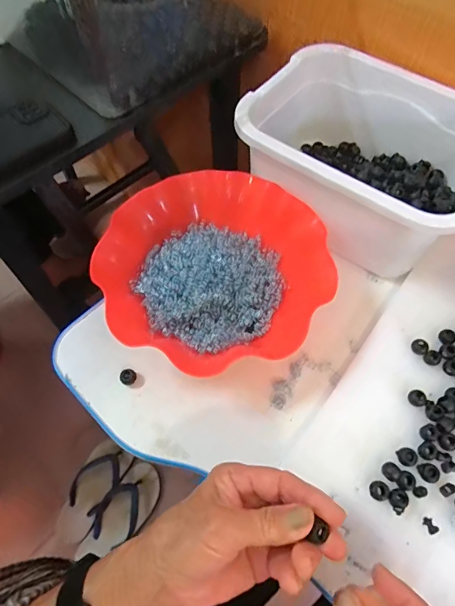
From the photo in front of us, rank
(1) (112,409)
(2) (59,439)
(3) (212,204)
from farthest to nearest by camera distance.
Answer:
(2) (59,439), (3) (212,204), (1) (112,409)

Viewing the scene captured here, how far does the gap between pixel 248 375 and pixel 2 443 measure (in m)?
0.982

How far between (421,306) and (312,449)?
7.45 inches

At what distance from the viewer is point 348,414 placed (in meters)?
0.383

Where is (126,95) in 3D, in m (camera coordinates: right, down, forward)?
(-0.109, -0.225, 0.447)

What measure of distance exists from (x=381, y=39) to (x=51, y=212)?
46.2 cm

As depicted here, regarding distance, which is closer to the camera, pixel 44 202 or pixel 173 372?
pixel 173 372

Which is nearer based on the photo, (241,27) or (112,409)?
(112,409)

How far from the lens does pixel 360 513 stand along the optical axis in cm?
34.1

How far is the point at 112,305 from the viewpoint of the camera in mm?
378

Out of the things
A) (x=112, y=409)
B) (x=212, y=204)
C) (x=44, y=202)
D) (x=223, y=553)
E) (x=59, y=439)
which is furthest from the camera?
(x=59, y=439)

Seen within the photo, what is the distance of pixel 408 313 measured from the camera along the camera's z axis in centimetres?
42.9

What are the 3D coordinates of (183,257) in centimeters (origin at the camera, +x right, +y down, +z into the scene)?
(-4.5, -4.7, 42.3)

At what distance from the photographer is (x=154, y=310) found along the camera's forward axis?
40.9 cm

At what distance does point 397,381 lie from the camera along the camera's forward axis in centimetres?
39.5

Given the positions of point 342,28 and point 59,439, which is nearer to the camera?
point 342,28

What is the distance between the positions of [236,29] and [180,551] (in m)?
0.554

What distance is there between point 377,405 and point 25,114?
1.487 feet

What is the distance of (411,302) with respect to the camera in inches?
17.08

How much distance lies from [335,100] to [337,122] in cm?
2.8

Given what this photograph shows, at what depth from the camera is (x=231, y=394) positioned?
1.310 ft

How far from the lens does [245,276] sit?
0.432 m

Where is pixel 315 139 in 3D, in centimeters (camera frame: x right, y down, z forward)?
(11.7, -21.9, 55.1)
